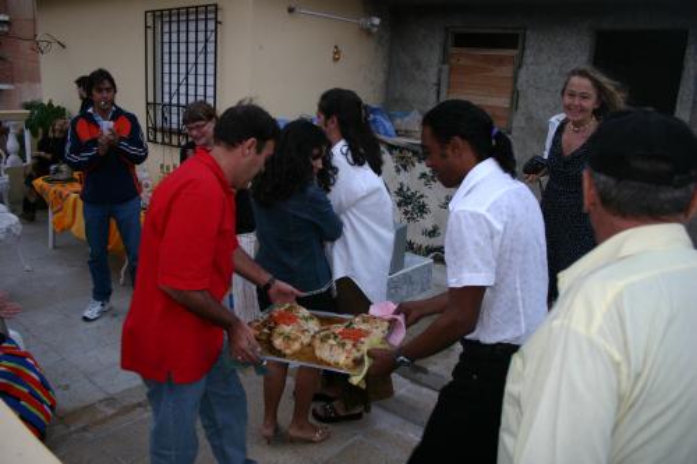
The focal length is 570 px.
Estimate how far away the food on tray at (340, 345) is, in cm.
234.6
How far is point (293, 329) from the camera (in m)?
2.53
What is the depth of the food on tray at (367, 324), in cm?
244.9
